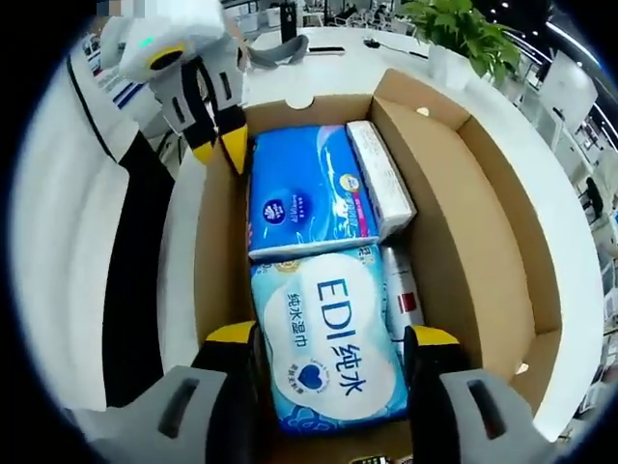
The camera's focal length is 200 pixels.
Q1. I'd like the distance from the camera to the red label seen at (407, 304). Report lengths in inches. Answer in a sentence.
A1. The z-distance from the camera to the red label seen at (407, 304) is 5.8 in.

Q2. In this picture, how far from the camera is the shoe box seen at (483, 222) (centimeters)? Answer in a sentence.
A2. From the lens, the shoe box seen at (483, 222) is about 13.4 cm away.

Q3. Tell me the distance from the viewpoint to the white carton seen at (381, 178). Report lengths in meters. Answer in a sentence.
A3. From where the picture was taken, the white carton seen at (381, 178) is about 0.154 m away.

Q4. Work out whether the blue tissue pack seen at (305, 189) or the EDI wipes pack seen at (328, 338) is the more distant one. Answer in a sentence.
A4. In terms of distance to the camera, between the blue tissue pack seen at (305, 189) and the EDI wipes pack seen at (328, 338) the larger belongs to the blue tissue pack.

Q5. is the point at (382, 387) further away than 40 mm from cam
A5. Yes.

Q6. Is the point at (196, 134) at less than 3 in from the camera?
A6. No.

